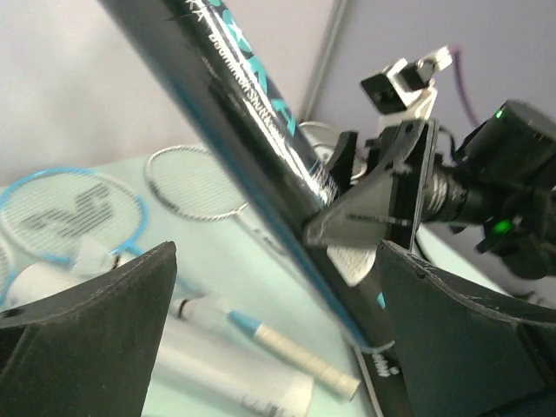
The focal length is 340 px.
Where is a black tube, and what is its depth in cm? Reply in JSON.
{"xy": [189, 41], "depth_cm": 20.0}
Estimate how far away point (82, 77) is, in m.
0.57
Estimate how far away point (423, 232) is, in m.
0.78
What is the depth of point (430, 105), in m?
0.28
